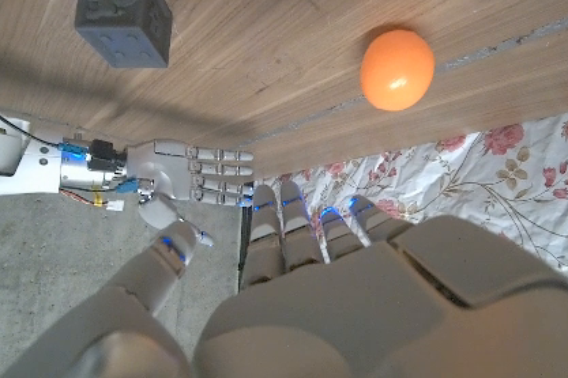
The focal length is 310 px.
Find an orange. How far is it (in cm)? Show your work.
Position in the image: (397, 70)
Opposite edges: (360, 70), (433, 70)
Size in pixels = 433 - 360 = 73 px
Actual size ≈ 7.2 cm
Depth = focal length × actual size / size in pixels = 310 × 7.2 / 73 = 30.6 cm
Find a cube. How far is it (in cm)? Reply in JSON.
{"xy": [125, 16], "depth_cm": 24.7}
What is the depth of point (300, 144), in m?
0.673
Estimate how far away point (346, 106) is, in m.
0.492
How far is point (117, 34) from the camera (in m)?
0.254
